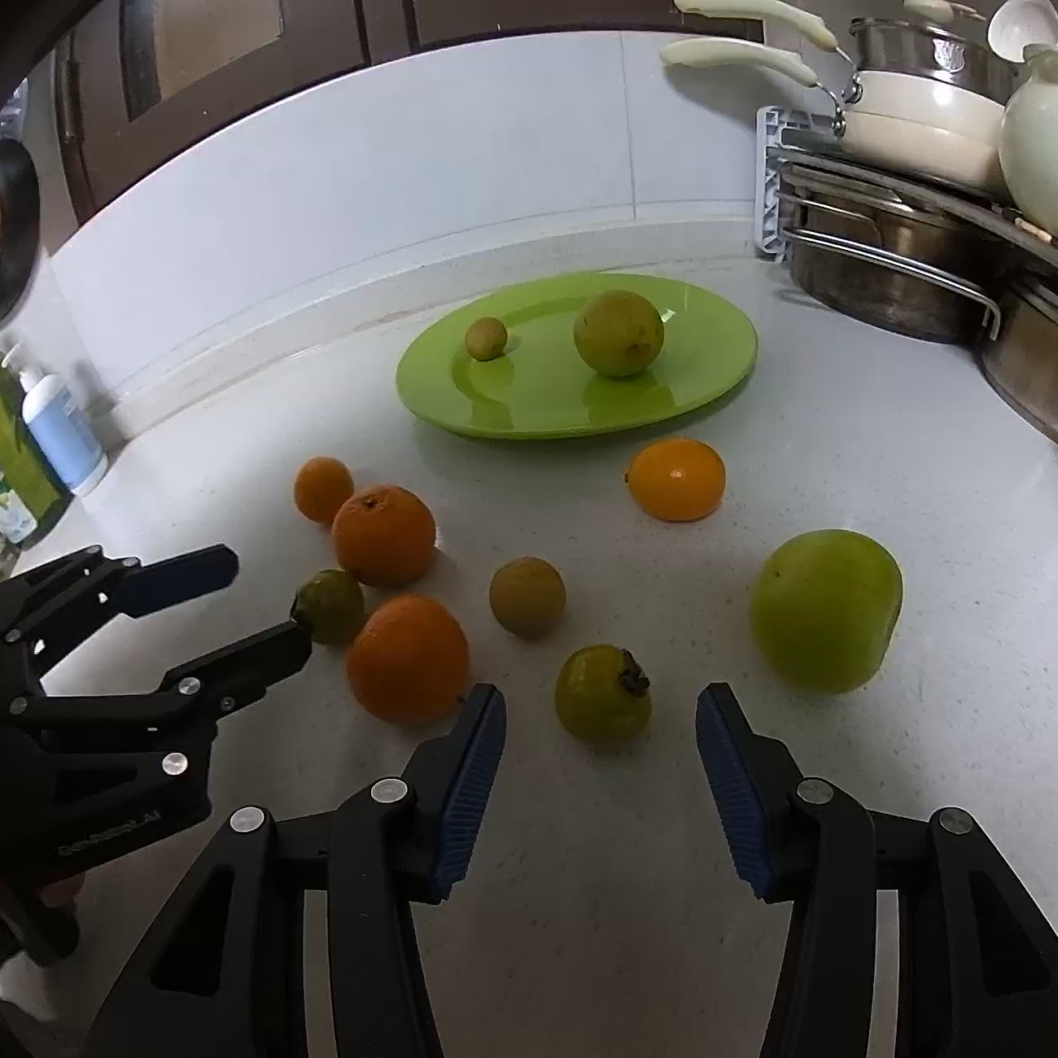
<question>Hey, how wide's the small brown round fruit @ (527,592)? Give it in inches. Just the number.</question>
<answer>1.0</answer>
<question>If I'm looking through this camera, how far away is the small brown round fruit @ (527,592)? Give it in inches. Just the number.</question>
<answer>6.3</answer>
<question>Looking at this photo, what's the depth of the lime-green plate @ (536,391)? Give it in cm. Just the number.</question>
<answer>26.9</answer>
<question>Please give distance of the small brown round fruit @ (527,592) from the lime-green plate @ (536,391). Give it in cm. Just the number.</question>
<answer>15.1</answer>
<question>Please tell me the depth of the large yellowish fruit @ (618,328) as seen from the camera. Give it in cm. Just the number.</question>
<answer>23.9</answer>
